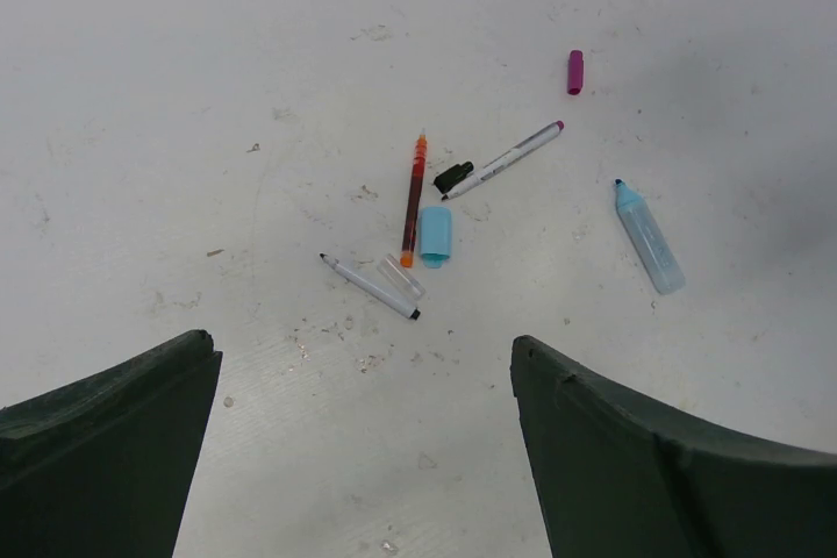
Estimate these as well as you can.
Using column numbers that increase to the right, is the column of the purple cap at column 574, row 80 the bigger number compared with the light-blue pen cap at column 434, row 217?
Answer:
yes
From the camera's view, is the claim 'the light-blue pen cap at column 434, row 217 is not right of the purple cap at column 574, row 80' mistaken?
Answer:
no
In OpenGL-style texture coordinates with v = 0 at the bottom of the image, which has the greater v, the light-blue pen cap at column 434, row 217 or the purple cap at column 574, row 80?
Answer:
the purple cap
